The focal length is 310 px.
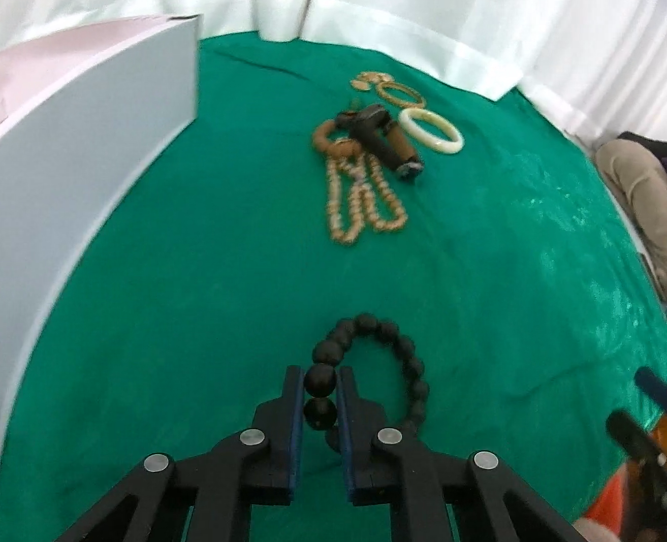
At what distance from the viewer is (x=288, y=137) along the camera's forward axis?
246 mm

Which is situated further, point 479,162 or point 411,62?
point 411,62

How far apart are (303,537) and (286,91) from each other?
37.2cm

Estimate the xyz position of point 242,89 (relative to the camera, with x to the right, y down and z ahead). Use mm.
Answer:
(-93, -195, 282)

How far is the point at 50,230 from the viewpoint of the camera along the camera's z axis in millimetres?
108

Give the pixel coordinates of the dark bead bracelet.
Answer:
(373, 366)

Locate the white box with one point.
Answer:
(40,203)

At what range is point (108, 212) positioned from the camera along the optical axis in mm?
159

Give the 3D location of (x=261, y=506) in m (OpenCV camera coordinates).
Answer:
(-0.029, 0.098, 0.101)

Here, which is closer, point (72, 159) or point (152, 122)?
point (72, 159)

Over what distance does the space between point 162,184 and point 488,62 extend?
596 mm

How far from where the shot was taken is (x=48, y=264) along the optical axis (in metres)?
0.112

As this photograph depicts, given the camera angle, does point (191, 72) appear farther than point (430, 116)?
No

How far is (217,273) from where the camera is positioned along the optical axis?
0.161 metres

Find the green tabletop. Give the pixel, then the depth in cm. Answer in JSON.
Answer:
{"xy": [218, 275], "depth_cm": 16.0}

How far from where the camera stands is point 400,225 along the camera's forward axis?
0.213 metres

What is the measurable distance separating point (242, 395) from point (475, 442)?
0.127 meters

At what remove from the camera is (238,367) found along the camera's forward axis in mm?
136

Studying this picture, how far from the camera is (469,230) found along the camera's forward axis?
23.9 centimetres

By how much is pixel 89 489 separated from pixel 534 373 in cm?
26.8
